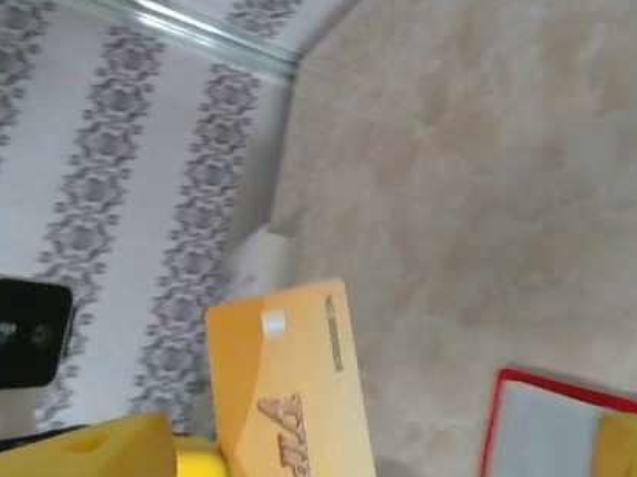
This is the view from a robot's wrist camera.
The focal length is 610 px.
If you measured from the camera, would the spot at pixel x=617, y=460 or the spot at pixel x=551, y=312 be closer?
The spot at pixel x=617, y=460.

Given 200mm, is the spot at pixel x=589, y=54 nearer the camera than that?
Nope.

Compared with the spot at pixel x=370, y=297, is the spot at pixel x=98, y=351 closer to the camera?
Nope.

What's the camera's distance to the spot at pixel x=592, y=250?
285mm.

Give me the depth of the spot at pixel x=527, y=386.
295mm.

